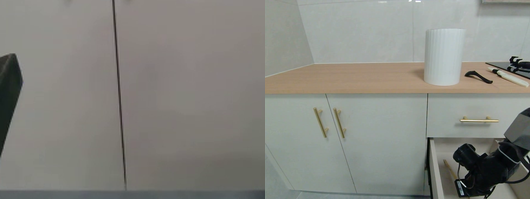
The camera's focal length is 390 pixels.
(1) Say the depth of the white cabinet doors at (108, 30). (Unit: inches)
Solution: 19.6
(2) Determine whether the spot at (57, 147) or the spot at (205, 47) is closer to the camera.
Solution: spot at (205, 47)
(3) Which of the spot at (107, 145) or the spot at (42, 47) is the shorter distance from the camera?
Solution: spot at (42, 47)
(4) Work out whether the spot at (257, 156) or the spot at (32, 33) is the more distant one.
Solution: spot at (257, 156)
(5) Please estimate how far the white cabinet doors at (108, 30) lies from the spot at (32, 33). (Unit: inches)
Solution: 3.9
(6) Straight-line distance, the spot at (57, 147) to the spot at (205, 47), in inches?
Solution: 11.6
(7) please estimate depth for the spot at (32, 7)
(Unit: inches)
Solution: 18.8
